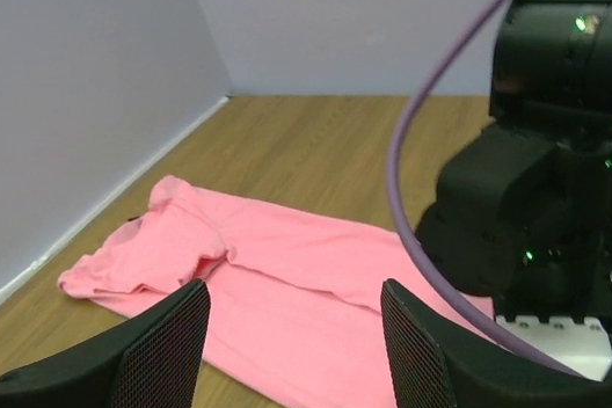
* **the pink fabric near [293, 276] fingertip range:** 390 millimeters.
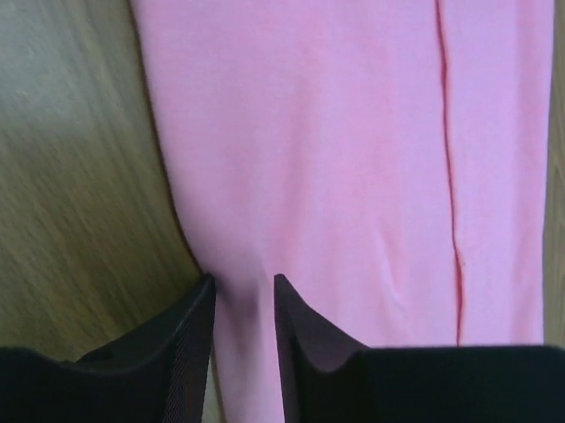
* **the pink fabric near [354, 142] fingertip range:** 78 millimeters.
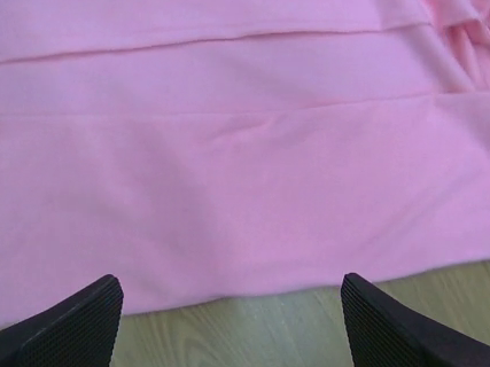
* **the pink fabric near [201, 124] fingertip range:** 143 millimeters.
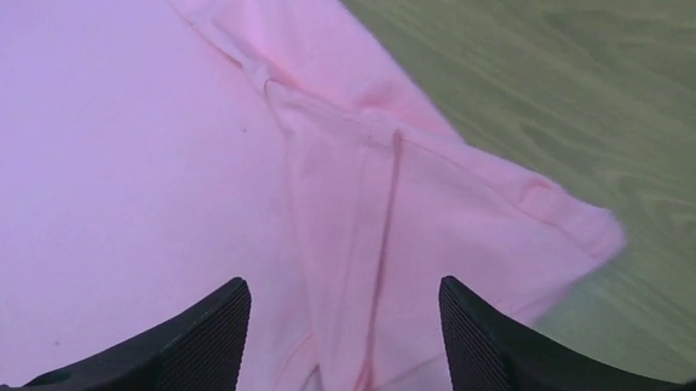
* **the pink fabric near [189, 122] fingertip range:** 200 millimeters.
